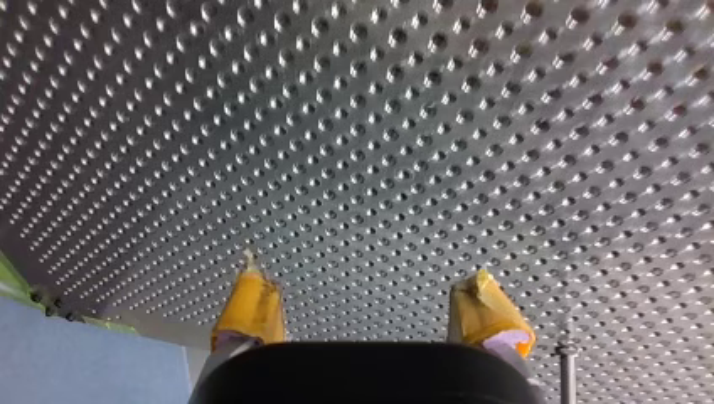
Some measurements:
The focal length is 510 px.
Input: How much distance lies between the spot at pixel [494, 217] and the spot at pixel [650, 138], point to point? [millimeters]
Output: 101 mm
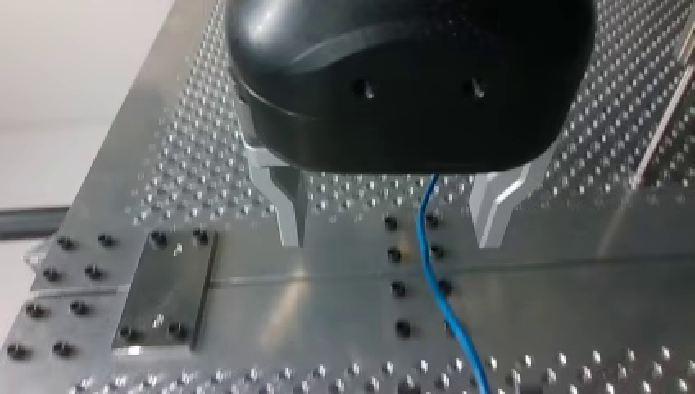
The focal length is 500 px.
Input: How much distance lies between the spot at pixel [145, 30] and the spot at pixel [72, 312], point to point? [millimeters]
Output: 1296 mm
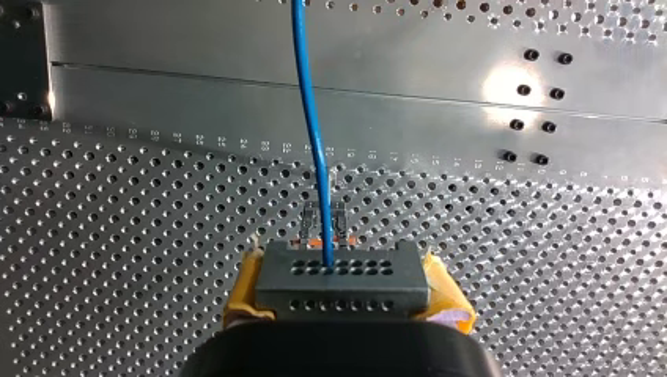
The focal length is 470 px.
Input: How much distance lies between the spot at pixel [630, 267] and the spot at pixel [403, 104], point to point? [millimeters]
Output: 286 mm
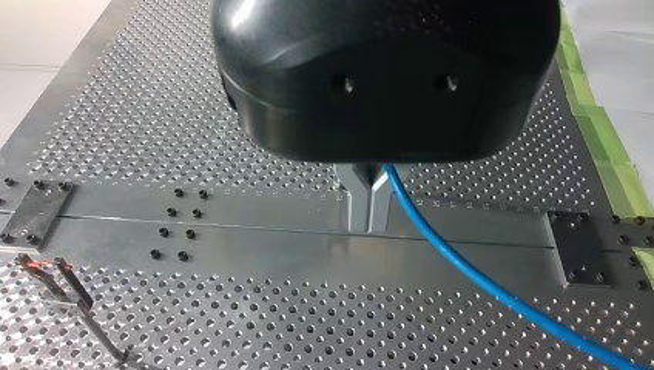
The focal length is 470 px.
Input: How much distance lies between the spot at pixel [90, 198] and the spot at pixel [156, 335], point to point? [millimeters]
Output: 213 mm
